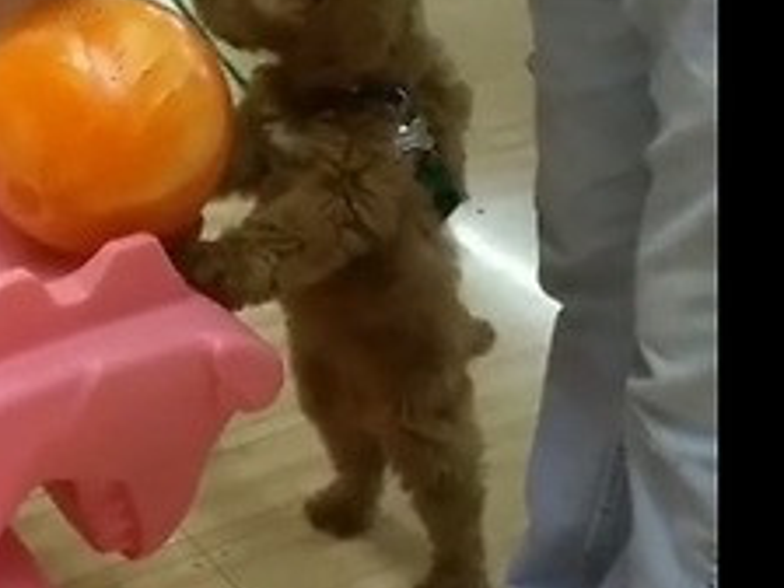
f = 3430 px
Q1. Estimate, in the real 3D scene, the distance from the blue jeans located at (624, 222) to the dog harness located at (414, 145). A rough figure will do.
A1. 0.3 meters

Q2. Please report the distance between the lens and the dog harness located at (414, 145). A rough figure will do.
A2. 3.1 meters

